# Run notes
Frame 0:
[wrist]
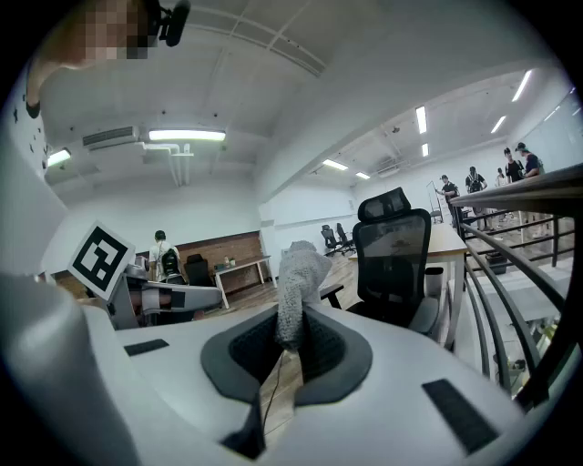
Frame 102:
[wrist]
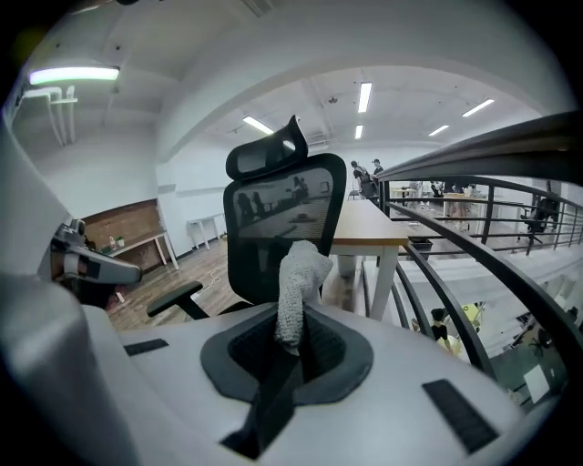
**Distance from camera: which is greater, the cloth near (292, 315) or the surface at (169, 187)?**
surface at (169, 187)

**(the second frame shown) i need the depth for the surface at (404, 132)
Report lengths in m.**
3.51

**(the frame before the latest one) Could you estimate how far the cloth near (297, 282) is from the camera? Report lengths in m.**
0.11

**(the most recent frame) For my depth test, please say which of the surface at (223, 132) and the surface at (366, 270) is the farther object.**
surface at (223, 132)

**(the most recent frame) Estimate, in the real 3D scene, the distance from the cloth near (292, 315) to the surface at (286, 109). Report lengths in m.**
4.47

